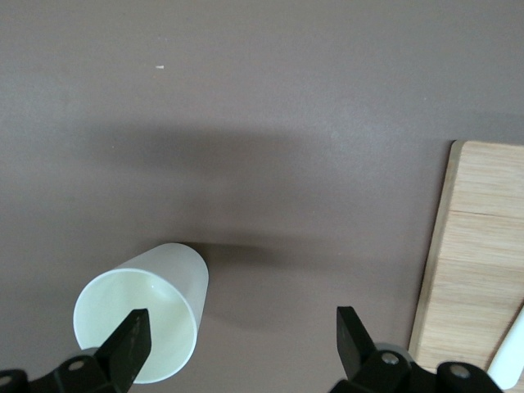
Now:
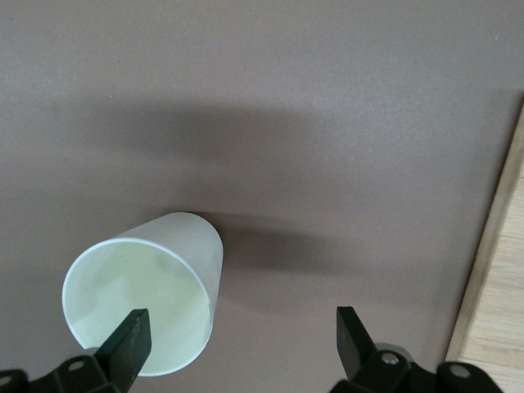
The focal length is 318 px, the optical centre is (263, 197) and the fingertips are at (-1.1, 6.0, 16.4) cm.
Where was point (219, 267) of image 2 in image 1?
[205, 291]
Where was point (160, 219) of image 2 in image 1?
[153, 250]
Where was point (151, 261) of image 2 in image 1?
[145, 287]
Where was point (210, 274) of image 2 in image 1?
[195, 297]
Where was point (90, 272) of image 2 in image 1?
[95, 297]
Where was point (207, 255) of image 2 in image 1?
[194, 280]
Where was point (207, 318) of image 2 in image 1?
[192, 335]
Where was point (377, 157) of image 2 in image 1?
[346, 179]
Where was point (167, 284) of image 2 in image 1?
[159, 306]
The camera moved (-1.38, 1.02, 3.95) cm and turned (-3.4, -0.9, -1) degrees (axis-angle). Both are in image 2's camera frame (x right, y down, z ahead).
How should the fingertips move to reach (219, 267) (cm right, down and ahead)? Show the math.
In image 1: (205, 291)
Lens distortion: small, but the shift is too small to rely on once the turn is undone
Estimated depth ≈ 19.9 cm
Right of the camera = (x - centre x) · depth / focal length = (219 - 263) · 19.9 / 318 = -2.8 cm
Down from the camera = (y - centre y) · depth / focal length = (267 - 197) · 19.9 / 318 = 4.4 cm
From the fingertips = (right, down, depth) - fingertips = (-2.8, 4.4, 19.9) - (-1.1, 6.0, 16.4) = (-1.7, -1.6, 3.5) cm
Between the fingers? no
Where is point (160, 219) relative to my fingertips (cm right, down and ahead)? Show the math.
In image 1: (153, 250)
Lens distortion: small
Without the rotation = (153, 250) rotated by (3.4, 0.9, 1) degrees = (159, 229)
Parallax in y = 229 - 219 = 10 px
Pixels from centre = 229 - 197 = 32 px
Depth = (focal length · move down - pixels from centre · move ahead) / parallax = (318 · 1.02 - 32 · 3.95) / 10 = (324.36 - 126.4) / 10 = 197.96 / 10 = 19.8 cm
Right of the camera = (x - centre x) · depth / focal length = (160 - 263) · 19.8 / 318 = -6.4 cm
Down from the camera = (y - centre y) · depth / focal length = (219 - 197) · 19.8 / 318 = 1.4 cm
From the fingertips = (right, down, depth) - fingertips = (-6.4, 1.4, 19.8) - (-1.1, 6.0, 16.4) = (-5.3, -4.6, 3.4) cm
Between the fingers? no
